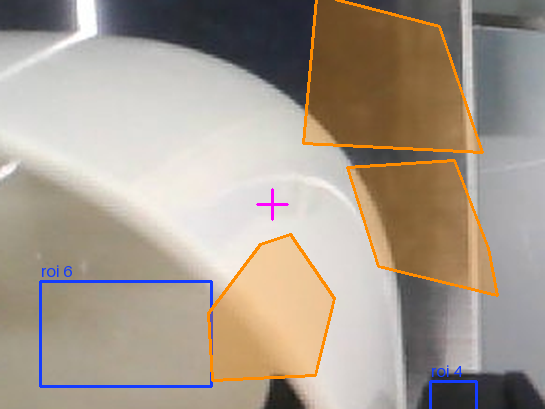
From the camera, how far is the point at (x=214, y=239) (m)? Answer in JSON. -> {"answer_m": 0.087}
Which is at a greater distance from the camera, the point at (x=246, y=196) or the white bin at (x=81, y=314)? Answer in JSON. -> {"answer": "white bin at (x=81, y=314)"}
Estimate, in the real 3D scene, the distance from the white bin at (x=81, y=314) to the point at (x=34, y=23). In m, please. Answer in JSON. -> {"answer_m": 0.163}
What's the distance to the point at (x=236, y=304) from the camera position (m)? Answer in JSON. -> {"answer_m": 0.085}
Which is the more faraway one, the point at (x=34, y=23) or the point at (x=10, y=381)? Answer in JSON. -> {"answer": "point at (x=34, y=23)"}
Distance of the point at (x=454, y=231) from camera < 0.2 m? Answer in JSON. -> {"answer": false}
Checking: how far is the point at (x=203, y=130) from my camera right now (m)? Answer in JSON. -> {"answer_m": 0.106}
